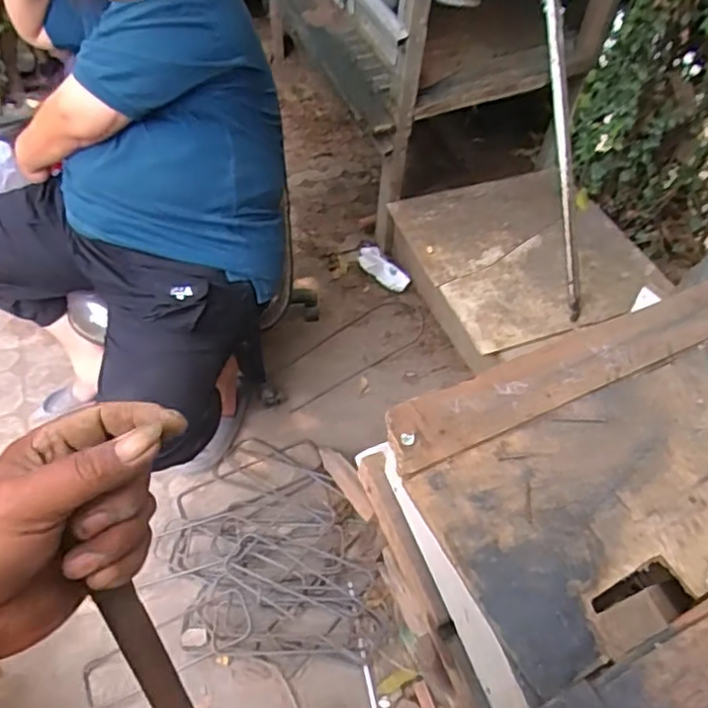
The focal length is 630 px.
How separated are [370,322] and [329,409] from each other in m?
0.313

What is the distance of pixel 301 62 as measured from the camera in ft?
8.632

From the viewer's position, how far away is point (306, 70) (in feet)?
8.704

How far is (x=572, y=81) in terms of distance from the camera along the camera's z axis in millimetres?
1655

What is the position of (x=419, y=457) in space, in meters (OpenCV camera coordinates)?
(0.072, 0.112, 0.684)

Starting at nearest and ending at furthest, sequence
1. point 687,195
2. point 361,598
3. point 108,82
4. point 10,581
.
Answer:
point 10,581, point 108,82, point 361,598, point 687,195

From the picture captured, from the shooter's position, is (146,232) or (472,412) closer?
(472,412)

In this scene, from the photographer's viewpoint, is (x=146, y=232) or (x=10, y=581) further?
(x=146, y=232)

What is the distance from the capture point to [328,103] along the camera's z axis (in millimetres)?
2404

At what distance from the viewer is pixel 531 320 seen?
5.100 feet

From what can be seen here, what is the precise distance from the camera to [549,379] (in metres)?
0.769

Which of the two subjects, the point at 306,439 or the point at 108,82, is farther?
the point at 306,439

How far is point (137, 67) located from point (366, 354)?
0.937 meters

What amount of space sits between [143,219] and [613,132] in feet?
3.912

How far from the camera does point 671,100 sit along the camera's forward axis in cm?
144.7

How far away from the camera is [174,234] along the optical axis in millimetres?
1147

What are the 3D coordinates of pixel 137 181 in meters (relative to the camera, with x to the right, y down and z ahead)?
(-0.387, -0.310, 1.118)

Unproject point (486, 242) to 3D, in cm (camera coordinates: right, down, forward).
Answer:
(36.0, -30.4, 169.5)

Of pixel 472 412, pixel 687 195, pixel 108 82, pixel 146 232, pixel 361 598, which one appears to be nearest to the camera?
pixel 472 412

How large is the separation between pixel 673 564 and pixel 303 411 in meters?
1.099

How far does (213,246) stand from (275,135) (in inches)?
10.38

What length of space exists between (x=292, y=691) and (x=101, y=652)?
40.2 centimetres

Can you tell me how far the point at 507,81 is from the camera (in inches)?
63.66
